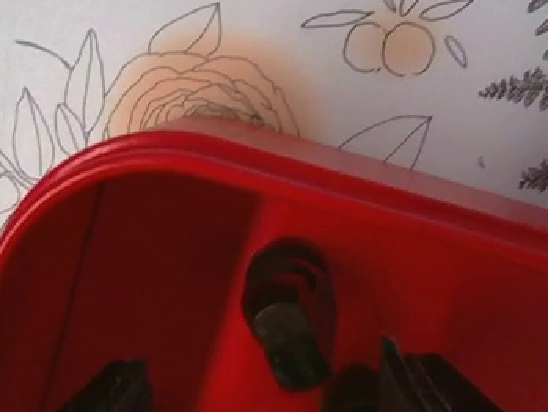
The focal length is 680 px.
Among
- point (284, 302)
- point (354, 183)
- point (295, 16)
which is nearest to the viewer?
point (354, 183)

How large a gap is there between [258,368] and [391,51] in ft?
0.221

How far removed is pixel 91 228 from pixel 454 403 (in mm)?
78

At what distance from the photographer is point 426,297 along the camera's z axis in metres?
0.134

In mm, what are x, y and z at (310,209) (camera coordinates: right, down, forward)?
(7, 1, 129)

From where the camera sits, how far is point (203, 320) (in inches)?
5.27

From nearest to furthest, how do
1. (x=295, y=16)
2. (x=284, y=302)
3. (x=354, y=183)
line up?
(x=354, y=183), (x=284, y=302), (x=295, y=16)

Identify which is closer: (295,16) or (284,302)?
(284,302)

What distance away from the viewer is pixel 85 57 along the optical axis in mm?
129

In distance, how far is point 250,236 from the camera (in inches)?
5.11

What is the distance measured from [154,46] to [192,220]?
0.034m

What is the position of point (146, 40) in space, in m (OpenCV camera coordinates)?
(-0.025, -0.032, 0.128)

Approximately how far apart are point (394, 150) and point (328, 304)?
33mm

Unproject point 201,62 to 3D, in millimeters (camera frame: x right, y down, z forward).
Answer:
(-14, -28, 129)

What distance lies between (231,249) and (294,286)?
22mm

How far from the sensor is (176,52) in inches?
5.07

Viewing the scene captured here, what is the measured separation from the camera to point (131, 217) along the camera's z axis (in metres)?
0.129

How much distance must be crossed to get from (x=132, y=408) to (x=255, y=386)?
0.174ft

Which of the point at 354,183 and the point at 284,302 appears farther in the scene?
the point at 284,302

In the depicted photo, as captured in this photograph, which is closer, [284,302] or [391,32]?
[284,302]

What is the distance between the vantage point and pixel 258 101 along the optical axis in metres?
0.130

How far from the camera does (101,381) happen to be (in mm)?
85

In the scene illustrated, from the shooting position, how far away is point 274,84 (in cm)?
13.0
